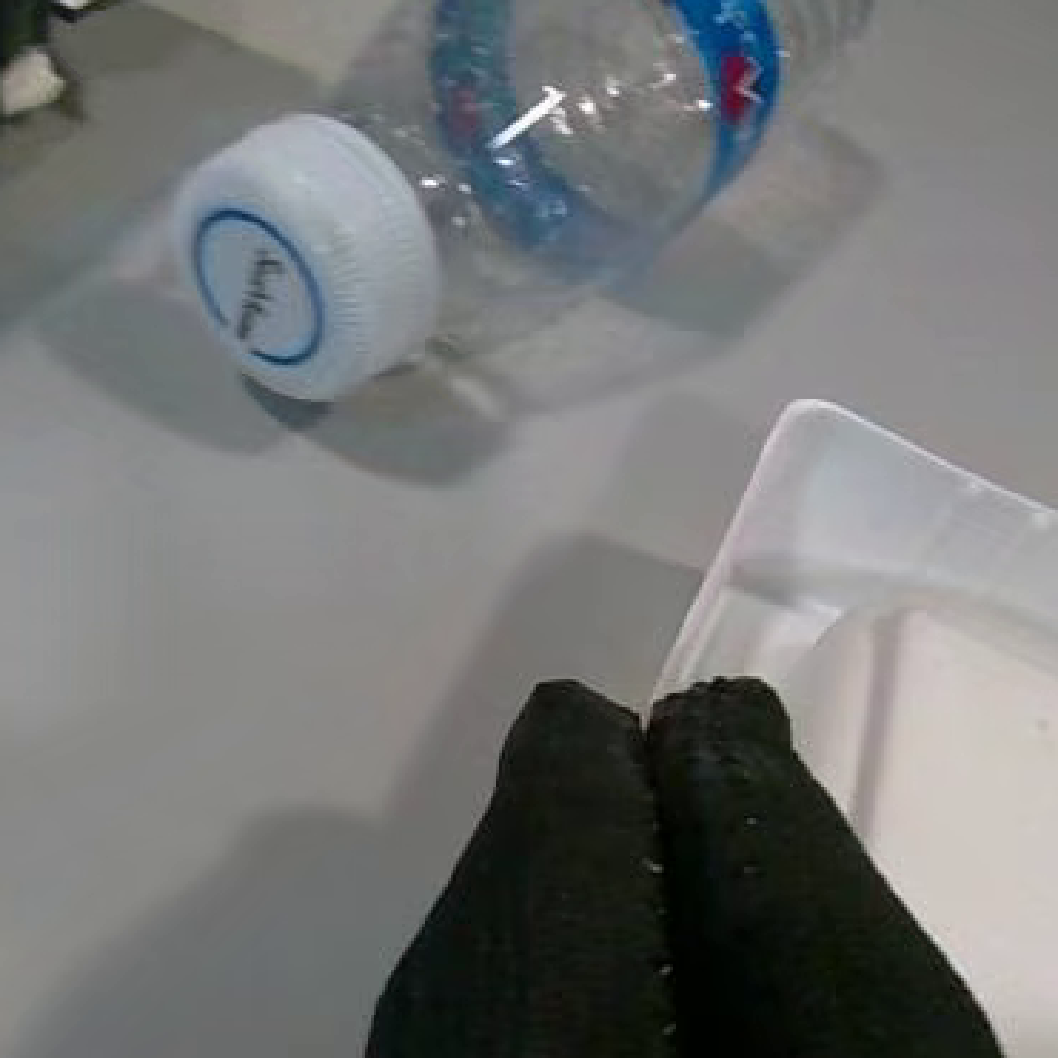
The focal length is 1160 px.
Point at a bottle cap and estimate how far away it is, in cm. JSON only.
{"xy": [312, 266], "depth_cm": 14.3}
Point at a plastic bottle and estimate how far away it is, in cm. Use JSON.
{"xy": [540, 121], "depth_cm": 16.8}
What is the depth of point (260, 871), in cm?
13.2
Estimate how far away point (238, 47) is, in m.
0.216
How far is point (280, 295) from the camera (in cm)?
14.8
